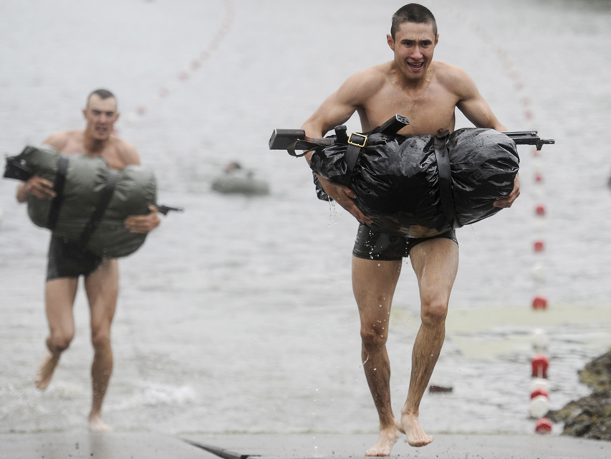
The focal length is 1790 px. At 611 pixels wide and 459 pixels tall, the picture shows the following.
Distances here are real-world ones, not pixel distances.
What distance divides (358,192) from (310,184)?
26074mm

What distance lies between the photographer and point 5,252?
2414 centimetres

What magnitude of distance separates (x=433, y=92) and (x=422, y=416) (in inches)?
195

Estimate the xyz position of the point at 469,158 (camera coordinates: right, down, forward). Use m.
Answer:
(0.77, -0.34, 8.43)

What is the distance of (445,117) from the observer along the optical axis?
923 cm

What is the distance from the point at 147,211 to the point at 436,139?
4.25 metres

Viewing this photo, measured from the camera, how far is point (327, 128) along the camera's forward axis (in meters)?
9.26

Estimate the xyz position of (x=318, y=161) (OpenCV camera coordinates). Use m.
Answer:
(0.06, -0.33, 8.78)

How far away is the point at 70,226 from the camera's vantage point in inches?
483

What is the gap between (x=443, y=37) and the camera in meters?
64.1

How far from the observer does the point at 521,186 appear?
32.7m

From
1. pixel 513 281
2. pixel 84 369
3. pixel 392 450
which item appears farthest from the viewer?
pixel 513 281

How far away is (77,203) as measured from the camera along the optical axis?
40.0 feet

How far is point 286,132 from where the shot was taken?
28.1 feet

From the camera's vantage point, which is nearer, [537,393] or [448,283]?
[448,283]

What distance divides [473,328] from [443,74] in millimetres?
8983

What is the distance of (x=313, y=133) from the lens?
30.0 feet

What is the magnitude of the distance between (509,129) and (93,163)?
2792 cm

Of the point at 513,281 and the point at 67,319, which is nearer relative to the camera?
the point at 67,319

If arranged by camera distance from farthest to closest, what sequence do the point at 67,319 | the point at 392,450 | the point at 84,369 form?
the point at 84,369 → the point at 67,319 → the point at 392,450

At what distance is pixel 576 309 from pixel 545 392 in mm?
5698

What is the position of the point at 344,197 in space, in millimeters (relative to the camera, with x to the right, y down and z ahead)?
(194, -157, 8811)
